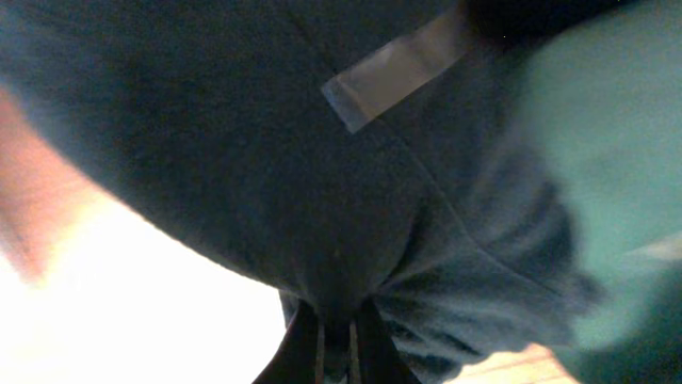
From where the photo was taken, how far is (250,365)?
0.550 feet

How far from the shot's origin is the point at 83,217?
0.135m

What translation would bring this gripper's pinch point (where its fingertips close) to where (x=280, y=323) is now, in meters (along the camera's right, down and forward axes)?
(-0.027, 0.028, 0.069)

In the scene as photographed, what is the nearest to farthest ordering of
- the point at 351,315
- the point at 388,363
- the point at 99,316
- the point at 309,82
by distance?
1. the point at 388,363
2. the point at 351,315
3. the point at 309,82
4. the point at 99,316

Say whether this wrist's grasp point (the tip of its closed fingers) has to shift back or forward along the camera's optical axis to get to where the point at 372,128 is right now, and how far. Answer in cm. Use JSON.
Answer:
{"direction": "forward", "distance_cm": 3.4}

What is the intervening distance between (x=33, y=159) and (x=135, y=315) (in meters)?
0.074

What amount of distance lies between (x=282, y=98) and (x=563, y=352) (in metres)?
0.169

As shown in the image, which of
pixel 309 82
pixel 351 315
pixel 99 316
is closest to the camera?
pixel 351 315

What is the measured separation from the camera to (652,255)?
13.5 centimetres

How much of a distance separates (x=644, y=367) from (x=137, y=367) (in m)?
0.220

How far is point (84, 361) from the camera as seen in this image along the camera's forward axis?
15.2cm

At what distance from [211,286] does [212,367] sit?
1.72 inches

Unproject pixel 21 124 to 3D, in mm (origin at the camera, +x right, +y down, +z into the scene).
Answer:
(-113, -24, 122)

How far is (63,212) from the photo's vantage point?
13.3cm

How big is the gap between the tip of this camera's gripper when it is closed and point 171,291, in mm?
92

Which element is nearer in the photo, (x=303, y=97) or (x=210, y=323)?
(x=303, y=97)

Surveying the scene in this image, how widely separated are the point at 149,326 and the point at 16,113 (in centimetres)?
9.8

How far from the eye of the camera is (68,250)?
138 mm

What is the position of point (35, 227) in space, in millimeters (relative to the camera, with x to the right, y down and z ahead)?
(-118, 14, 133)

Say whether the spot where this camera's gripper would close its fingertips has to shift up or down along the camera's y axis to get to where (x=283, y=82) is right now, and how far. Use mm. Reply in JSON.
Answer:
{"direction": "up", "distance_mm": 74}

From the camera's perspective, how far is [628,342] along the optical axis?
14.6 centimetres

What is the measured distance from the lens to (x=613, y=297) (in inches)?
5.58

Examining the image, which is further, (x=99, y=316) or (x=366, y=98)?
(x=99, y=316)

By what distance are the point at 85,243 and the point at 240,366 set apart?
0.088 m

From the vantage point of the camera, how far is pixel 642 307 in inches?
5.57

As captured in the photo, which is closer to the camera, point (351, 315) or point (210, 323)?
point (351, 315)

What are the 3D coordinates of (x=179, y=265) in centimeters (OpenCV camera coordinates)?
(-6.8, 3.2, 14.7)
